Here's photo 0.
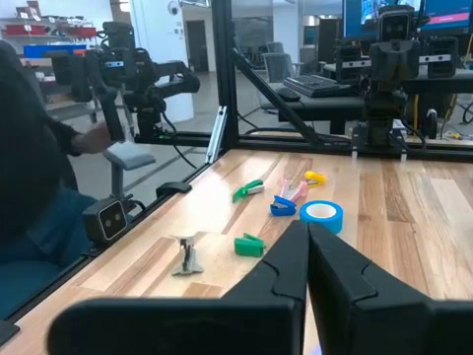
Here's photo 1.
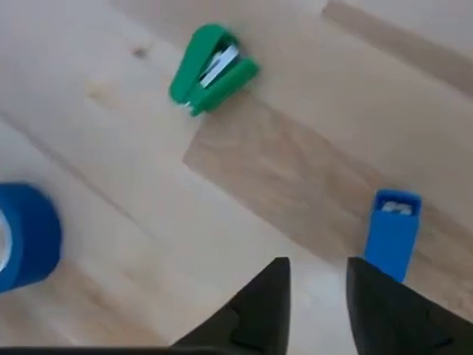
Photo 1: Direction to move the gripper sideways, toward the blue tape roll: left.
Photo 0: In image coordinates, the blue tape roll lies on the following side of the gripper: right.
